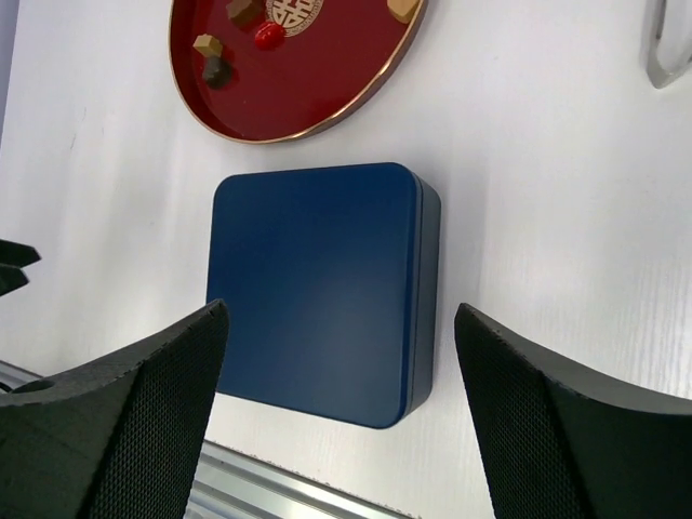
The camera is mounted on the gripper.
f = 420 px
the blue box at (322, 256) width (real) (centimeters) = 18.8
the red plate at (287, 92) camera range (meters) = 0.412
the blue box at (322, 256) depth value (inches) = 12.2
